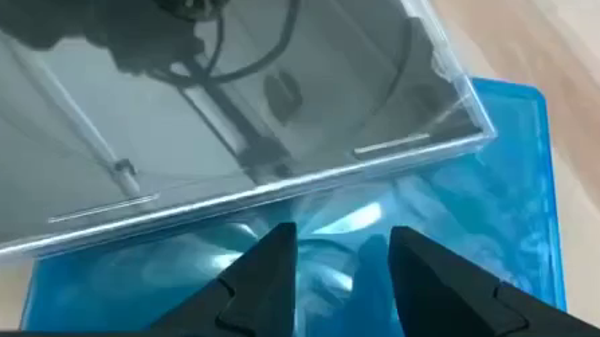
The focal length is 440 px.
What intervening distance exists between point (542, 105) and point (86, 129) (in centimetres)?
13.8

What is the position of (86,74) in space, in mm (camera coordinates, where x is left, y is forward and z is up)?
(57, 118, 25)

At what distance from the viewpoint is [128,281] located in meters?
0.107

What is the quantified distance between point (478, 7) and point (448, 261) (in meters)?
0.111

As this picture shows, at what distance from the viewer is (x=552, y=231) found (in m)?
0.127

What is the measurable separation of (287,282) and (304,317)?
28mm

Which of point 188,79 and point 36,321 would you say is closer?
point 36,321

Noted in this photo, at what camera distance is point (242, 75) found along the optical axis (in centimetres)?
12.4

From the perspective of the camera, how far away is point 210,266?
4.35 inches

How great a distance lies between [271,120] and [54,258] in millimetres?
64

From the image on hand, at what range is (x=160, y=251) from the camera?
0.109m

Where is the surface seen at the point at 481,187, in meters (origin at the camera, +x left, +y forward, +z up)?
(-0.053, 0.128, -0.006)

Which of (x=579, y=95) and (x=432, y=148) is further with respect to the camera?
(x=579, y=95)

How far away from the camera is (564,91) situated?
0.154 meters

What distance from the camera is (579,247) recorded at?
0.450ft

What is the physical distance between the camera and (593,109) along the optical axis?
15.4 cm

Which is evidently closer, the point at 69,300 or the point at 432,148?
the point at 69,300

